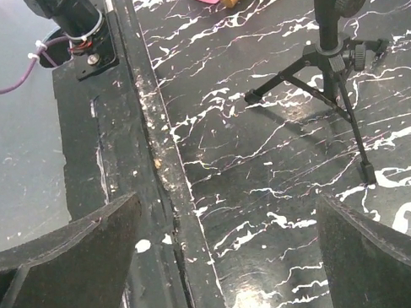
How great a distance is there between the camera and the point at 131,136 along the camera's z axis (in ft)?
1.425

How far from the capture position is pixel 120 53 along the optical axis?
20.22 inches

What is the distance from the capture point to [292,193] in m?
0.324

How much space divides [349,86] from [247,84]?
117 millimetres

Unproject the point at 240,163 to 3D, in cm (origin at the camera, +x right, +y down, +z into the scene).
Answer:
(3.8, 1.0, 35.9)

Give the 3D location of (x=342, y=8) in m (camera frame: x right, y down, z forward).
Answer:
(0.093, -0.099, 0.219)

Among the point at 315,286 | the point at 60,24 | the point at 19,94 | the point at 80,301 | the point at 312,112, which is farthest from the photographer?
the point at 19,94

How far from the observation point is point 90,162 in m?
0.435

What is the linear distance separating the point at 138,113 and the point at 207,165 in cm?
13.6

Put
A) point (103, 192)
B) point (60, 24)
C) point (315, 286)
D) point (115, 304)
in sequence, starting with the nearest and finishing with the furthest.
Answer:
point (115, 304) < point (315, 286) < point (103, 192) < point (60, 24)

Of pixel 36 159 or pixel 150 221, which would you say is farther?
pixel 36 159

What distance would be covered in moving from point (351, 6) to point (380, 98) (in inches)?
5.78

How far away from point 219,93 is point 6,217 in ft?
1.048

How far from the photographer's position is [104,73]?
1.656ft

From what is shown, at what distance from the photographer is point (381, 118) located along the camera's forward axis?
1.059 feet

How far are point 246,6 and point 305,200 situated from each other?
0.951 feet

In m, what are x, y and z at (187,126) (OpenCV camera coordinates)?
(-0.021, -0.033, 0.405)

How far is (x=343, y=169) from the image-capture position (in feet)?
1.037

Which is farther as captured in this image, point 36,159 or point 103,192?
point 36,159

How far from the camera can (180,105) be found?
42.3 cm

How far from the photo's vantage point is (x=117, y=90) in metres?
0.479

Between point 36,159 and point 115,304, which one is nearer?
point 115,304

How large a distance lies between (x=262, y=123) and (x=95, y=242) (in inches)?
11.48
